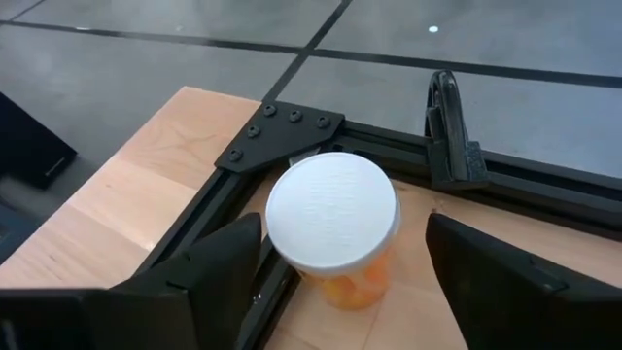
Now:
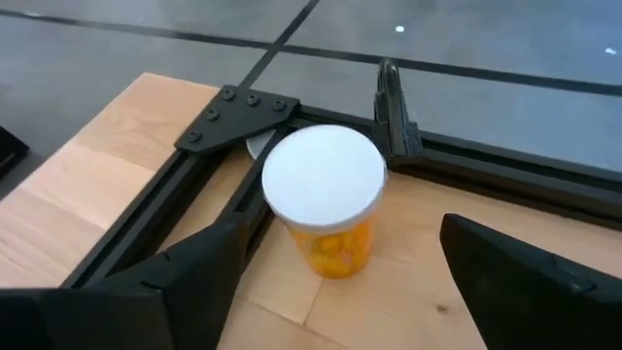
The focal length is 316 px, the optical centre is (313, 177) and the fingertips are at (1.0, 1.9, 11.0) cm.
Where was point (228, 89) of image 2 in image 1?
[269, 105]
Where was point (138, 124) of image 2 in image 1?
[180, 140]
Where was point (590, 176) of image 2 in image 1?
out of view
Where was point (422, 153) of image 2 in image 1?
[486, 177]
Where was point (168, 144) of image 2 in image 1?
[209, 162]
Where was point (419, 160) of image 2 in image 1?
[483, 186]
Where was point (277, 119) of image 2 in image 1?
[321, 136]
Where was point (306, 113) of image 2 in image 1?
[352, 130]
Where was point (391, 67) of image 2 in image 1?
[448, 80]
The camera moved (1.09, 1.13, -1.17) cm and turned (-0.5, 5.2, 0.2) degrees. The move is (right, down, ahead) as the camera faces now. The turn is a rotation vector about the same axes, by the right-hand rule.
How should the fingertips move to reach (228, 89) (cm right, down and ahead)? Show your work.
Match in image 1: (269, 105)
Lens distortion: small
Without the rotation = (269, 105) rotated by (0.5, -5.2, -0.2) degrees = (239, 101)
Parallax in y = 101 − 89 = 12 px
Pixels from centre = 101 − 177 = -76 px
Depth = (focal length × move down − pixels from centre × move ahead) / parallax = (316 × 1.13 − (-76) × (-1.17)) / 12 = (357.08 − 88.92) / 12 = 268.16 / 12 = 22.3 cm
Right of the camera = (x − centre x) × depth / focal length = (228 − 313) × 22.3 / 316 = -6.0 cm
Down from the camera = (y − centre y) × depth / focal length = (89 − 177) × 22.3 / 316 = -6.2 cm
From the fingertips = (right, down, depth) − fingertips = (-6.0, -6.2, 22.3) − (1.0, 1.9, 11.0) = (-7.0, -8.1, 11.3) cm
Would the fingertips close on that exact spot? no
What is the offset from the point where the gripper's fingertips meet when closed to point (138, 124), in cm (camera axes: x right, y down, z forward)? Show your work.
Match in image 1: (180, 140)
Lens distortion: small
Without the rotation = (180, 140) rotated by (0.5, -5.2, -0.2) degrees = (144, 136)
Parallax in y = 136 − 124 = 12 px
Pixels from centre = 136 − 177 = -41 px
Depth = (focal length × move down − pixels from centre × move ahead) / parallax = (316 × 1.13 − (-41) × (-1.17)) / 12 = (357.08 − 47.97) / 12 = 309.11 / 12 = 25.8 cm
Right of the camera ≈ -14.5 cm
Down from the camera ≈ -4.4 cm
From the fingertips = (right, down, depth) − fingertips = (-14.5, -4.4, 25.8) − (1.0, 1.9, 11.0) = (-15.5, -6.3, 14.8) cm
Would the fingertips close on that exact spot? no
